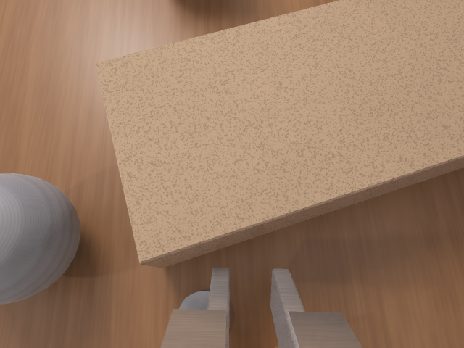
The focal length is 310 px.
Is the ball on the left or right of the gripper as seen in the photo?
left
Should the TCP slide left or right to align with the box near <283, 120>?
right
Along the line the hand is pointing, how far ahead of the fingertips does the box near <283, 120> lie? (Unit: metres)
0.016
Please find the distance between the surface at <23, 332> and the gripper's fingertips. (Unit: metres)
0.115
how much sideways and how much vertical for the gripper to target the surface at <44, 335>
(Unit: metres) Count right and up as positive.
(-0.100, -0.031)
need to line the fingers up with the surface at <283, 154>, which way, left or right?
right
Along the line the hand is pointing, how far ahead of the fingertips does the surface at <283, 154> lie? (Unit: metres)
0.008
